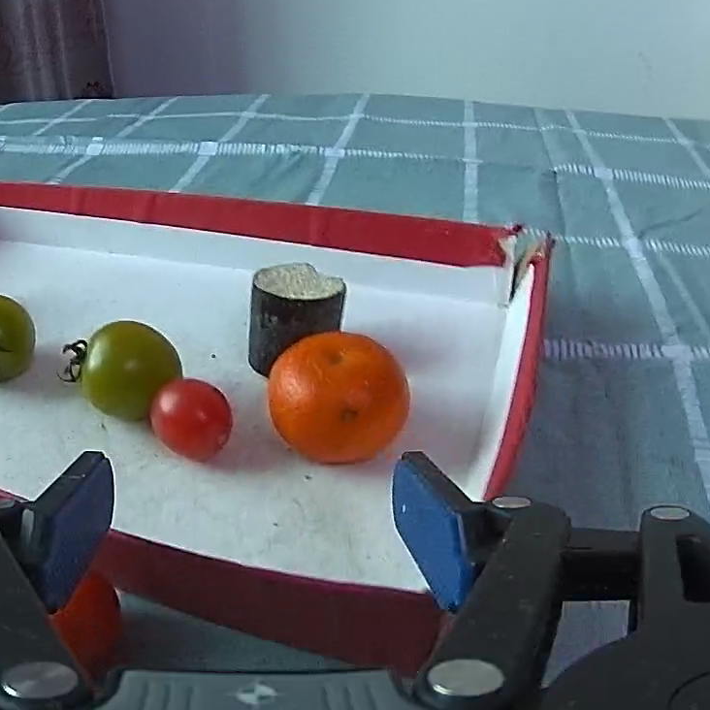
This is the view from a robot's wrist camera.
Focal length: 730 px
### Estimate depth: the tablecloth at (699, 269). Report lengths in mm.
approximately 322 mm

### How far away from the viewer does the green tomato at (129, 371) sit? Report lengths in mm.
approximately 242 mm

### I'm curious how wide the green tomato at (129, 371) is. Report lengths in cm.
approximately 3 cm

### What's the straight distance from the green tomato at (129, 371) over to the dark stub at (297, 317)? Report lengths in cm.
approximately 6 cm

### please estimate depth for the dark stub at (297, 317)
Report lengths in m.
approximately 0.26 m

